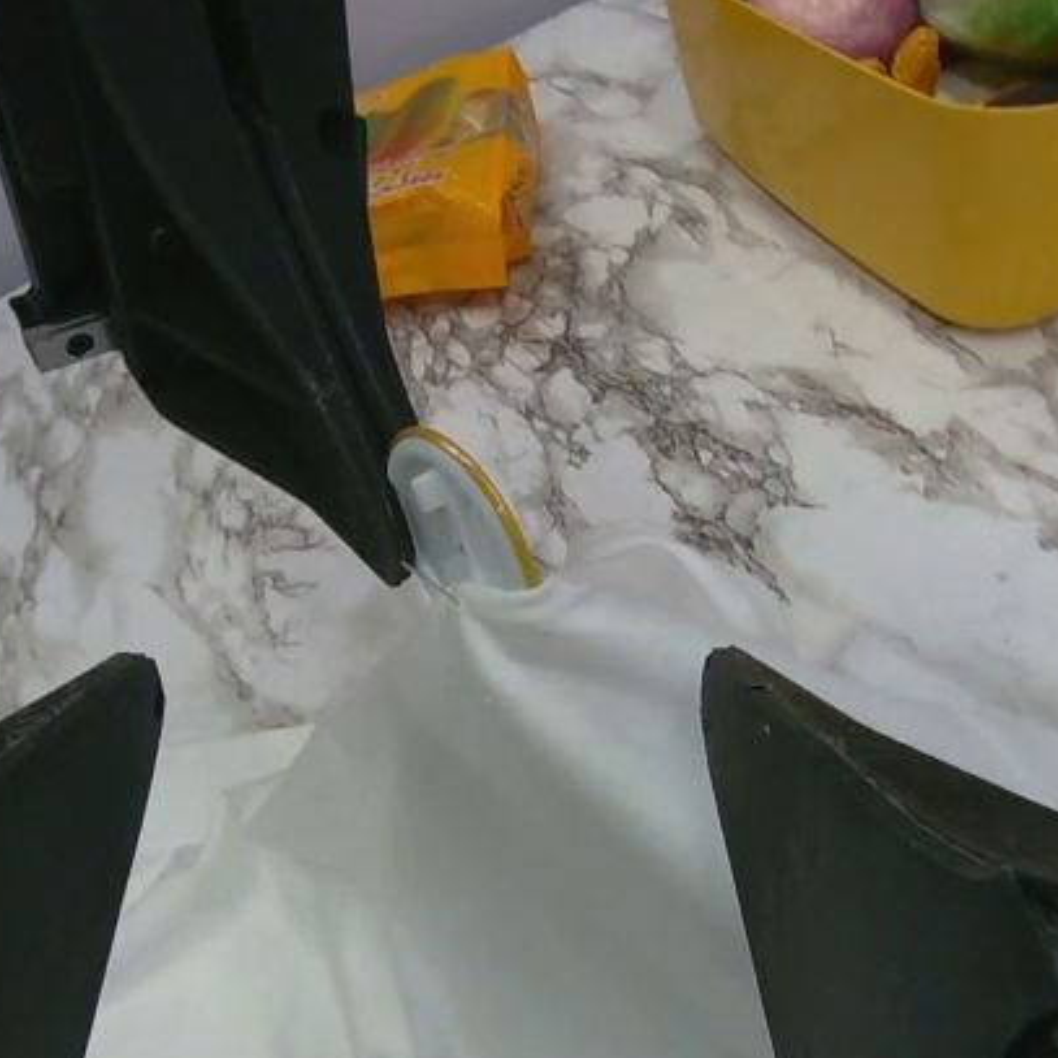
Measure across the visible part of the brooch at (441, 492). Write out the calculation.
Physical size ≈ 2.9 cm
Edges: (410, 430), (487, 585)
Apparent size = √((487 - 410)² + (585 - 430)²) = 173 px
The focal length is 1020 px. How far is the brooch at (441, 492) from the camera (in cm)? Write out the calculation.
Depth = focal length · physical size / apparent size = 1020 · 2.9 / 173 = 17.1 cm
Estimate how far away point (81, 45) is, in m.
0.169
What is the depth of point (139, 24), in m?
0.162
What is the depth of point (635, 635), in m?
0.165
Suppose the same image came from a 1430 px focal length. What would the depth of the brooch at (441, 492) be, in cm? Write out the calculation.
Depth = focal length · physical size / apparent size = 1430 · 2.9 / 173 = 24.0 cm
